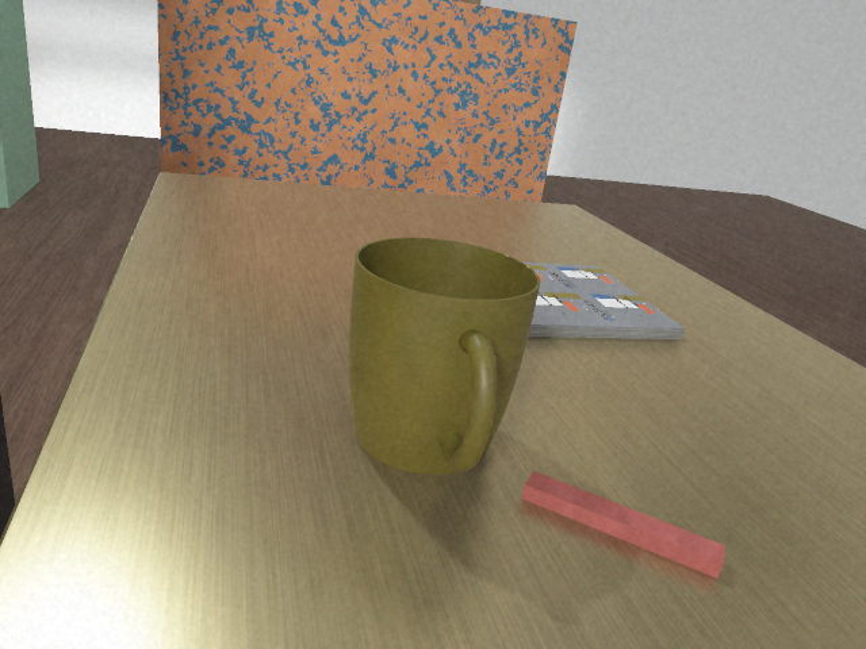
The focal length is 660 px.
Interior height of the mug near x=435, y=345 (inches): 3.3
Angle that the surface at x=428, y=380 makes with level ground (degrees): 87
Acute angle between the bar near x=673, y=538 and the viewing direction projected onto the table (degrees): 67
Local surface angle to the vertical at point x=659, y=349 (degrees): 90
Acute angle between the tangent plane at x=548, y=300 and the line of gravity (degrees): 90
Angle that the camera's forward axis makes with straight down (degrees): 67
